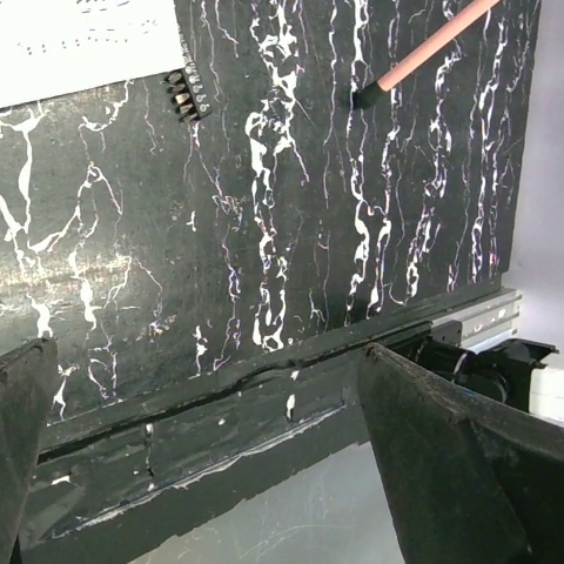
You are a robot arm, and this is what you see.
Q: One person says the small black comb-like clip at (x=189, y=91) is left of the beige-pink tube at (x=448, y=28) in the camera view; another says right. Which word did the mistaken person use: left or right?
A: right
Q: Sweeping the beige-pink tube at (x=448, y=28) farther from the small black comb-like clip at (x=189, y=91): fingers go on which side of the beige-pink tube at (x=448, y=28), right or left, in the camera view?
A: left
